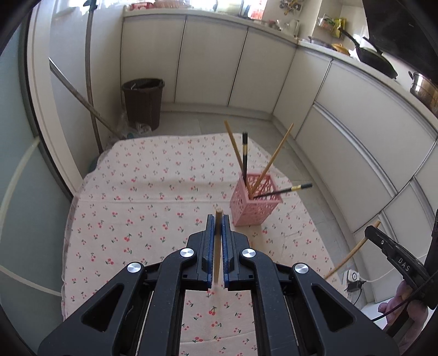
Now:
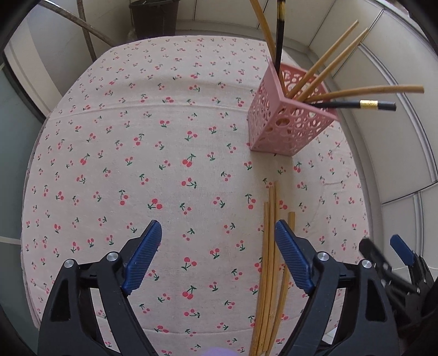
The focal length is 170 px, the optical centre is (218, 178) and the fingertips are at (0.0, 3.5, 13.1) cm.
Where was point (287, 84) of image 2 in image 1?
[252, 183]
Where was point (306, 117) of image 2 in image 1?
[262, 205]
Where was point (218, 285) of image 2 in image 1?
[229, 303]
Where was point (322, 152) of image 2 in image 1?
[281, 216]
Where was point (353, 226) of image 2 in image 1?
[314, 256]
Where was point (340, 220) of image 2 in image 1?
[301, 255]
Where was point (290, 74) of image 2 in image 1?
[253, 177]
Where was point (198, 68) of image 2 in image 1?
[194, 171]
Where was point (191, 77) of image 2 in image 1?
[190, 180]
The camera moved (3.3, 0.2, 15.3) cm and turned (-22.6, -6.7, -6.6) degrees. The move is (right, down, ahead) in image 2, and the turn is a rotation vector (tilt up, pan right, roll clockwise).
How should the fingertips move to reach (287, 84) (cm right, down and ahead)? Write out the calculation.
Match in image 1: (252, 183)
Lens distortion: too large to triangulate
Depth ≈ 17.6 cm
Right of the camera ≈ 8.7 cm
Down from the camera ≈ -11.8 cm
Offset = (right, down, depth) - fingertips = (8.7, -11.8, 17.6) - (0.0, 3.5, 13.1) = (8.7, -15.3, 4.5) cm
Would closing now pinch that exact spot? no
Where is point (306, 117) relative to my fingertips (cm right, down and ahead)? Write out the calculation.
Match in image 1: (262, 205)
Lens distortion: too large to triangulate
Depth ≈ 14.2 cm
Right of the camera ≈ 8.5 cm
Down from the camera ≈ -6.0 cm
Offset = (right, down, depth) - fingertips = (8.5, -6.0, 14.2) - (0.0, 3.5, 13.1) = (8.5, -9.5, 1.1) cm
Would closing now pinch that exact spot? no
